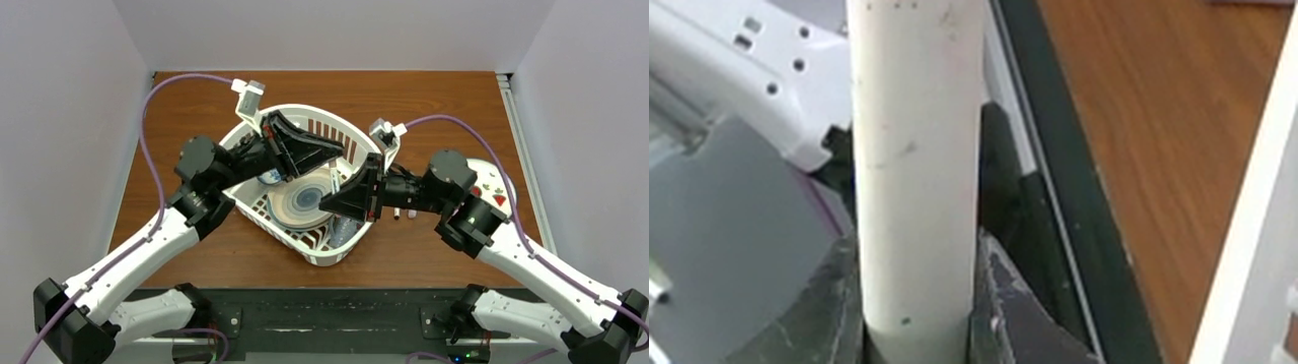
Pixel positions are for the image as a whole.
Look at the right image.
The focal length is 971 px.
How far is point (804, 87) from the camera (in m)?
0.480
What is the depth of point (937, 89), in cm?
9.0
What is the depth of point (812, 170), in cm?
50.5
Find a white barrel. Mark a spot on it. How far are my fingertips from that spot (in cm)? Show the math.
Where the fingertips would meet: pixel (919, 252), depth: about 14.9 cm
White barrel: pixel (915, 220), depth: about 9.7 cm
Ahead = object depth - fingertip depth = 9.7 - 14.9 = -5.2 cm
Right of the fingertips: about 0.0 cm
Down from the fingertips: about -0.9 cm
Total distance = sqrt(ahead^2 + right^2 + down^2) = sqrt((-5.2)^2 + 0.0^2 + (-0.9)^2) = 5.3 cm
